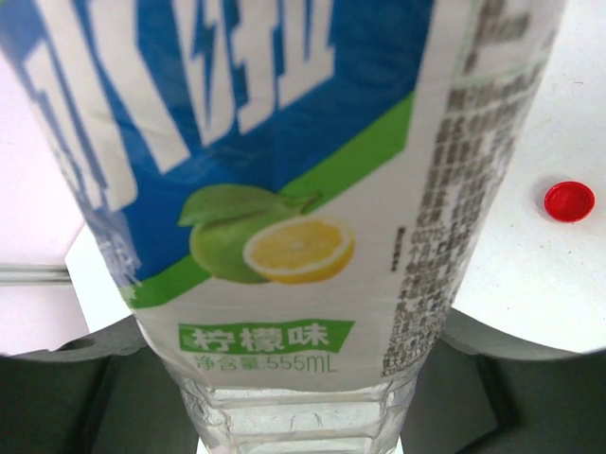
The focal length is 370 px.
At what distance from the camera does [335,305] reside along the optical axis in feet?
0.204

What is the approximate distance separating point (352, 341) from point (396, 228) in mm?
25

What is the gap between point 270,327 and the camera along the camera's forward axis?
65 mm

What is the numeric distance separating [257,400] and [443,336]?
0.043 metres

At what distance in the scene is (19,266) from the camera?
70.5 cm

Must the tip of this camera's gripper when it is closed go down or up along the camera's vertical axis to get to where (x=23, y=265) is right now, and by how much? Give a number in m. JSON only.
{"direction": "down", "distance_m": 0.051}

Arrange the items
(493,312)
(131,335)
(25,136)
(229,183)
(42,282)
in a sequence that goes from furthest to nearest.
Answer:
(42,282) → (25,136) → (493,312) → (131,335) → (229,183)

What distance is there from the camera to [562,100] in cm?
30.5

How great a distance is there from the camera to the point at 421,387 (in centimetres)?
9.2

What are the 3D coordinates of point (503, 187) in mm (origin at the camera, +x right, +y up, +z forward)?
(173, 37, 323)

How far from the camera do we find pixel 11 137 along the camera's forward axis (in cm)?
54.2

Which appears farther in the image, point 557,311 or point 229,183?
point 557,311

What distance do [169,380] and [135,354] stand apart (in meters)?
0.020

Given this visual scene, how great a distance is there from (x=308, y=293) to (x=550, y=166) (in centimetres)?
32.4

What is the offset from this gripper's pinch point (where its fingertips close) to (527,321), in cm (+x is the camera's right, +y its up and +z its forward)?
(18.5, -5.7, 15.3)

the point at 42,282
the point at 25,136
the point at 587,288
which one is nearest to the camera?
the point at 587,288

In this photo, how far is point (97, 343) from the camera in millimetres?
75

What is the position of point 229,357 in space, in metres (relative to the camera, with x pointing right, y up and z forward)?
(-0.015, -0.024, 0.071)

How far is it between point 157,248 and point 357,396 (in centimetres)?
5.3

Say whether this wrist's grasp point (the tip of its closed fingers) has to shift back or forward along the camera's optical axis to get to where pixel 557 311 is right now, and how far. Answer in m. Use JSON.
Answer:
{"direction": "forward", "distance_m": 0.143}

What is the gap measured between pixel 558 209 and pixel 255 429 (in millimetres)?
308

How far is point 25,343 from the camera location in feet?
2.082

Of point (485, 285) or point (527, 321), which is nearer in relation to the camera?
point (527, 321)

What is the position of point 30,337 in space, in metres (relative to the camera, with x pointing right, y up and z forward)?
(-0.488, -0.190, 0.648)

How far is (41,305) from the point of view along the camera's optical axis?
27.81 inches

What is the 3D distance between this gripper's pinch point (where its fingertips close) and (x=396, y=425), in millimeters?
69
